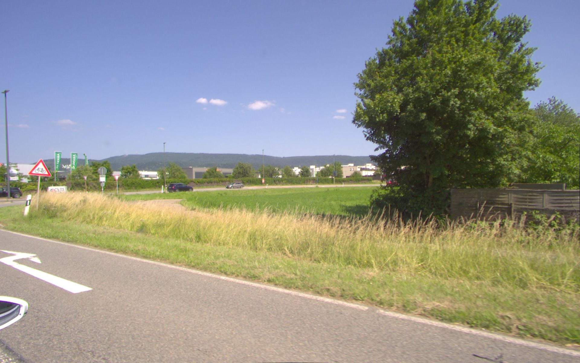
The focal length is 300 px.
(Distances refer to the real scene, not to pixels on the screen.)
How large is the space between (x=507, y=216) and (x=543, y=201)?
1.19m

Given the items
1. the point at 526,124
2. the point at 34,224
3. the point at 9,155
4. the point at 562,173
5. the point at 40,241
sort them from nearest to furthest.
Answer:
the point at 40,241, the point at 526,124, the point at 34,224, the point at 562,173, the point at 9,155

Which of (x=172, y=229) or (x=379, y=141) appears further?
(x=379, y=141)

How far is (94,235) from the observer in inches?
354

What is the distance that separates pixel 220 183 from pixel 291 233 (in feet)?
240

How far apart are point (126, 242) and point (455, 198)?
11.9 meters

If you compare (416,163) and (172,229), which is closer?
(172,229)

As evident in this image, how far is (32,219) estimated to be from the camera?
12362mm

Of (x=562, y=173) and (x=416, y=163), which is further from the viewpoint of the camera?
(x=562, y=173)

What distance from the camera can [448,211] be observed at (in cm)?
1225

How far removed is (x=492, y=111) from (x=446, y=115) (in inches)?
73.0

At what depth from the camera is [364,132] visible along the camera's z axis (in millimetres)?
12055

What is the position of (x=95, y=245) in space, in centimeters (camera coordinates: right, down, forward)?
(-508, 145, 771)

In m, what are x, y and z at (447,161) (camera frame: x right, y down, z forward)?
(5.92, -0.91, 11.20)

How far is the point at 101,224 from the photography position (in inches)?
456

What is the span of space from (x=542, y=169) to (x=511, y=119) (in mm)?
8277

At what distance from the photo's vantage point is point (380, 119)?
965cm

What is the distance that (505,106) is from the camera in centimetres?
982

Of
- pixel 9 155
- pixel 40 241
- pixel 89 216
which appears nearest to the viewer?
pixel 40 241

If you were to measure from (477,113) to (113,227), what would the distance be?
1307 centimetres

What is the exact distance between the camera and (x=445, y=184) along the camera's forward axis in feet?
38.8

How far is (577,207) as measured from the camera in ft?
33.5

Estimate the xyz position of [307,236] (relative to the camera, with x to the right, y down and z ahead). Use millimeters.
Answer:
(422, 1201, 7473)
